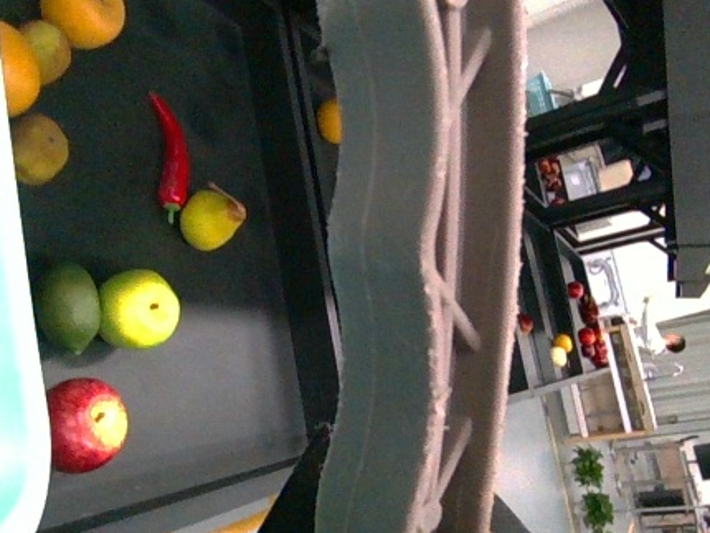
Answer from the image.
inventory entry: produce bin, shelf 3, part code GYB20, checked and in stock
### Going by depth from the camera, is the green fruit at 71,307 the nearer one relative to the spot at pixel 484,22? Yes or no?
no

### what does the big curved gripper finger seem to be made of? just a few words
soft, rubbery plastic

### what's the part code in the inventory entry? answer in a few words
GYB20

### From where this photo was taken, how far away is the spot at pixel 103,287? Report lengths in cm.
62.2 cm

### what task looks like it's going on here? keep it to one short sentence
it looks like a gripper is being used to pick or sort fruit and veg.

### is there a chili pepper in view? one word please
yes

